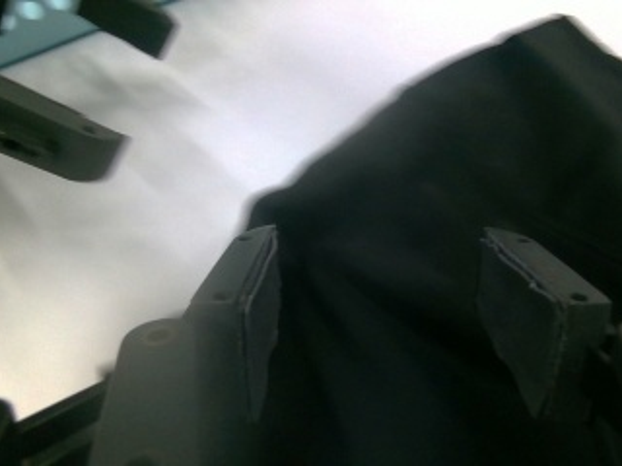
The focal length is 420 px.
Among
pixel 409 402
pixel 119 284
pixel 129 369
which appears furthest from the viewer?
pixel 119 284

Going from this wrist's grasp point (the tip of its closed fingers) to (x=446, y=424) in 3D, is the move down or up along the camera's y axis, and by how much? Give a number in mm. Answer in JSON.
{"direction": "down", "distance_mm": 40}

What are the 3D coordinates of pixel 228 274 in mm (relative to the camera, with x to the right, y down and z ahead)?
(-16, 8, 84)

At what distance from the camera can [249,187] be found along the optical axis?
18.5 centimetres

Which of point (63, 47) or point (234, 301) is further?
point (63, 47)

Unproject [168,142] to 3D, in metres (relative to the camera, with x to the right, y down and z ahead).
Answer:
(-0.068, -0.043, 0.207)

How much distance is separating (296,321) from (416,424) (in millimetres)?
51

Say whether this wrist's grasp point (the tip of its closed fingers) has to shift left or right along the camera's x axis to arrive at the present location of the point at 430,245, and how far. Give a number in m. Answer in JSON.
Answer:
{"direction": "right", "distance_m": 0.029}

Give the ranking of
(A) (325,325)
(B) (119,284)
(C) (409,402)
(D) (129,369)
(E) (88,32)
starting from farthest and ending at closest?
(E) (88,32)
(B) (119,284)
(A) (325,325)
(C) (409,402)
(D) (129,369)

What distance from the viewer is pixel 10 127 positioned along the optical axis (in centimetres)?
13.7

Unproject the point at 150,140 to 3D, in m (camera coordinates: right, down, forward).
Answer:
(-0.077, -0.045, 0.209)

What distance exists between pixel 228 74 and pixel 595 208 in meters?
0.19

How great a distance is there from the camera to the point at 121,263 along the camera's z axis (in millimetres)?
171

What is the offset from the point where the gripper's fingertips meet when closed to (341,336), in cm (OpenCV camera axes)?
(-0.8, 2.4, 1.9)

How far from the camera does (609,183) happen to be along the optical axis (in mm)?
156

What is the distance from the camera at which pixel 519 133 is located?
0.18m

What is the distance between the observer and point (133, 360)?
0.212ft

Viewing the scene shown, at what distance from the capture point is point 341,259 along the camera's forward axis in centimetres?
15.7

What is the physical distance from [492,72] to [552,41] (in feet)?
0.13

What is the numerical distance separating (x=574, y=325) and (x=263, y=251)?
0.204 feet

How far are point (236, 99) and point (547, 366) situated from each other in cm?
19.1

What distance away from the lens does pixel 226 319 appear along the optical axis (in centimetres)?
7.3

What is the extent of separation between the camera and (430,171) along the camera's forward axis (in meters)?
0.18

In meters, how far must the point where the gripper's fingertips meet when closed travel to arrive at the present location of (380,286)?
0.03

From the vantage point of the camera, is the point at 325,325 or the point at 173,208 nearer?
the point at 325,325

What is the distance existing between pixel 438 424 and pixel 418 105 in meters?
0.14

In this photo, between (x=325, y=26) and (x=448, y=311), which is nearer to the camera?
(x=448, y=311)
